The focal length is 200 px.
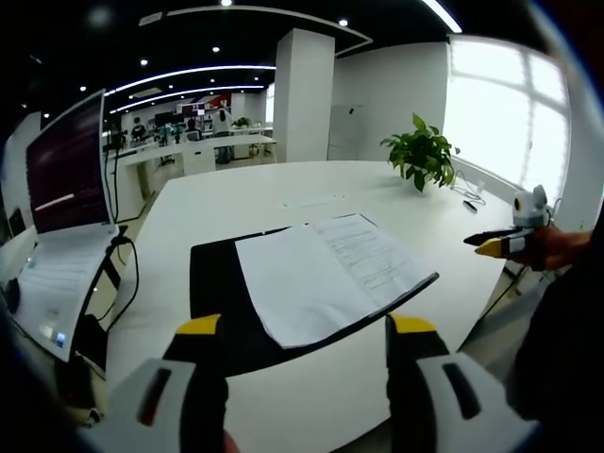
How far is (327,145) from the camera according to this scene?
3.099 metres

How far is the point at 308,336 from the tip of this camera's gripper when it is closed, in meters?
0.175

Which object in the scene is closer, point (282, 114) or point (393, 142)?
point (393, 142)

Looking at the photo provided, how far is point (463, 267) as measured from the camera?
0.393 metres

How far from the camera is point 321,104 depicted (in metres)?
2.638

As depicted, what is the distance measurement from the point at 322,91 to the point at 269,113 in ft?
14.433

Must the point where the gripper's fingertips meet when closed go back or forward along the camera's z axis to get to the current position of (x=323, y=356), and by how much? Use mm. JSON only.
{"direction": "forward", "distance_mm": 120}

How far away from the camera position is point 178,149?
6.581 ft

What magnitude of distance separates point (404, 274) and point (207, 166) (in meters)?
2.324

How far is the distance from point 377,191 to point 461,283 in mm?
567

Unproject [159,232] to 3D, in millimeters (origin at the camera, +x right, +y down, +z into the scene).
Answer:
(-425, 17, 469)

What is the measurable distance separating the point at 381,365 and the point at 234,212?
0.550m

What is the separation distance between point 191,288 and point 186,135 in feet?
10.860

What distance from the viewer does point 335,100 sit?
10.875ft

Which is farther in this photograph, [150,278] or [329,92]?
[329,92]

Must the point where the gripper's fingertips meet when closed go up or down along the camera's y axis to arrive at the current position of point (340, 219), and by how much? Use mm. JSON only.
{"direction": "up", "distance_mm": 79}

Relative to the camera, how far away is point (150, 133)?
147.09 inches

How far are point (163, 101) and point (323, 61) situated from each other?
587.3 cm

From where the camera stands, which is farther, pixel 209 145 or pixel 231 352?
pixel 209 145

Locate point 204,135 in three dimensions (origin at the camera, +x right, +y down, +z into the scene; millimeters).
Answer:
(-2352, -2142, 3893)

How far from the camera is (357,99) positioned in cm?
286.9

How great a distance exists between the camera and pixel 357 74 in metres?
2.682

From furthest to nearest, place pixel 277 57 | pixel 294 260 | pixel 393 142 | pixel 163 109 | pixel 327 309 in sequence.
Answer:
1. pixel 163 109
2. pixel 277 57
3. pixel 393 142
4. pixel 294 260
5. pixel 327 309

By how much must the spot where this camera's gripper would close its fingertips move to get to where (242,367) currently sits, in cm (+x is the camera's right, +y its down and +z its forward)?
(-8.8, 13.1, 9.4)

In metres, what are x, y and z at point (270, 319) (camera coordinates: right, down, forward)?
(-0.053, 0.144, 0.283)

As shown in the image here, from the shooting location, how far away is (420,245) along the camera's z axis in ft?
1.565

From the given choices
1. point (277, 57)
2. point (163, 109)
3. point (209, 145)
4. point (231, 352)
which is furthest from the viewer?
point (163, 109)
